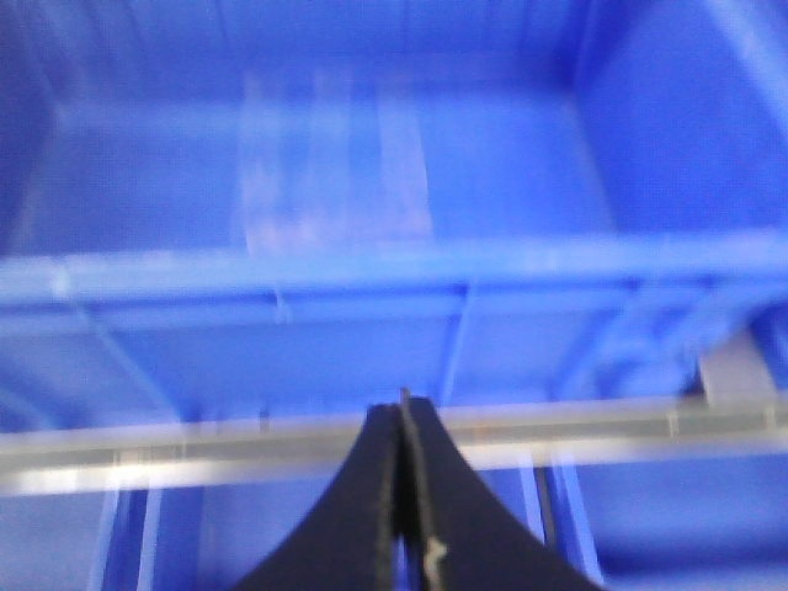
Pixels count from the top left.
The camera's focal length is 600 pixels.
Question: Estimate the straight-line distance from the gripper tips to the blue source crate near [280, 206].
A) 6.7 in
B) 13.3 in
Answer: B)

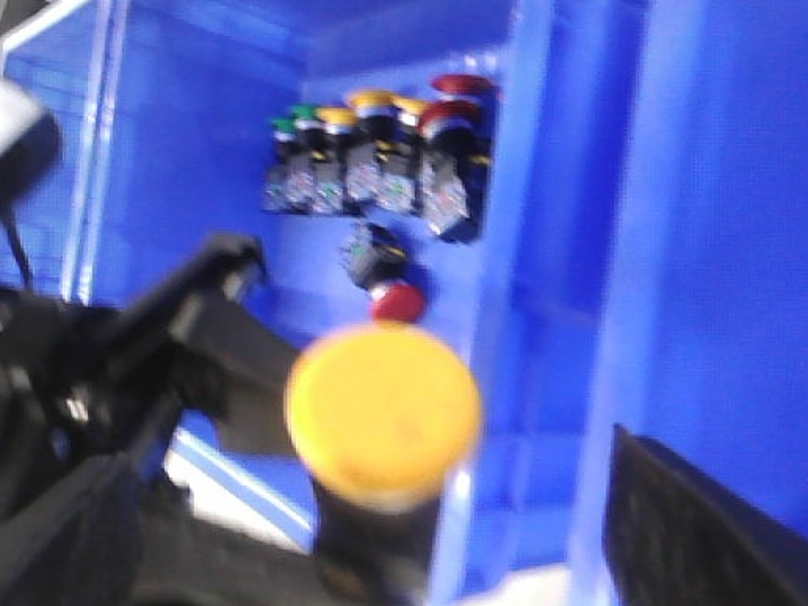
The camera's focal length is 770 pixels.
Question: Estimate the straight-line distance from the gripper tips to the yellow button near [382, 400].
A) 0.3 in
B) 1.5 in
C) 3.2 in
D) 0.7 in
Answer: B)

